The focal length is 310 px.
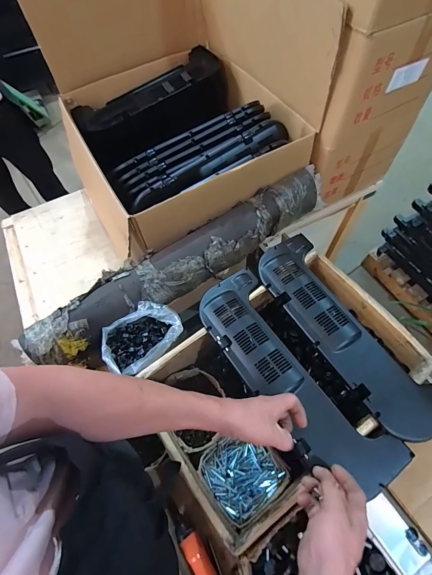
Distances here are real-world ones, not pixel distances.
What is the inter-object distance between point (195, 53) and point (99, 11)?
31.2cm

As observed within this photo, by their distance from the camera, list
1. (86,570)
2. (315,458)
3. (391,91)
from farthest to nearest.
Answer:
(391,91)
(315,458)
(86,570)

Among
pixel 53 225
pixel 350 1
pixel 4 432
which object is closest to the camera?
pixel 4 432

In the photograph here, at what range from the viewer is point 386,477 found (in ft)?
1.726

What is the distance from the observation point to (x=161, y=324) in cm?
72.5

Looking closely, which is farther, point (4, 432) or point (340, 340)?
point (340, 340)

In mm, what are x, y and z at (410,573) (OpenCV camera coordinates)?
(344, 505, 545)

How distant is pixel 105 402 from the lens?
0.407 metres

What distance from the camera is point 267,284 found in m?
0.704

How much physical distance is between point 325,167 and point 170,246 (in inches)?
19.79

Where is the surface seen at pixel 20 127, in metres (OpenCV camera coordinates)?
(-0.843, -0.692, 1.331)

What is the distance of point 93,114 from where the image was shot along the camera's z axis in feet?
3.216

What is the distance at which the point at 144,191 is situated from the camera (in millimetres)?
771

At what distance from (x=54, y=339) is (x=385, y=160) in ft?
3.614

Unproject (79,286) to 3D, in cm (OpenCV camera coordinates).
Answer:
(-42.3, -0.2, 95.9)

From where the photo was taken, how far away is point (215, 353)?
784mm

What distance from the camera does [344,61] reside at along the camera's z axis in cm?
65.1

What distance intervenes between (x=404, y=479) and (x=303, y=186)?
27.56 inches

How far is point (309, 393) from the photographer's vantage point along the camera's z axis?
1.959ft

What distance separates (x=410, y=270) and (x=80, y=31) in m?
1.726

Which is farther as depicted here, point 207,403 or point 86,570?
point 207,403

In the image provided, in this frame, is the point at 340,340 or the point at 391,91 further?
the point at 391,91

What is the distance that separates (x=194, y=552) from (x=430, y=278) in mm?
1576
